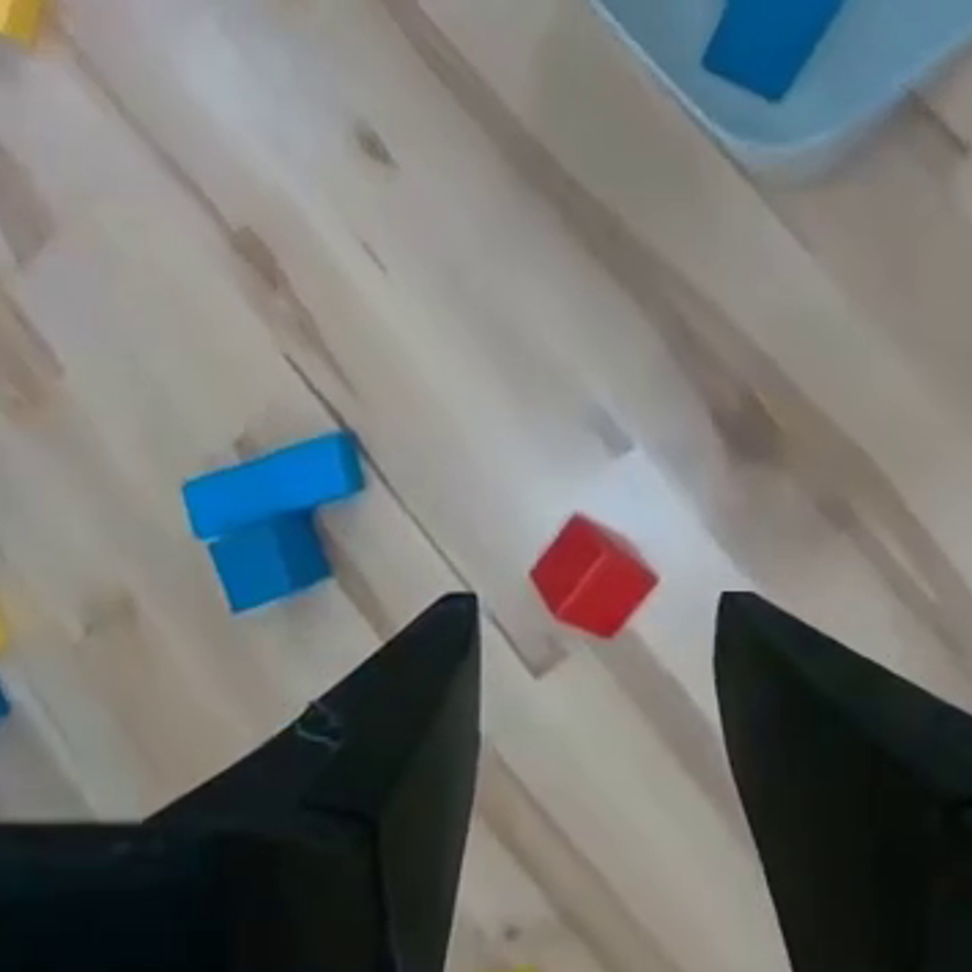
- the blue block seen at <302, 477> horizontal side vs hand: left
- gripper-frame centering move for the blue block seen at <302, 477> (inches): left: 4.0 and down: 2.5
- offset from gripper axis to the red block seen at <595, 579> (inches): right: 0.4 and down: 3.5
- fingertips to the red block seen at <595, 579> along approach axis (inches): 7.7
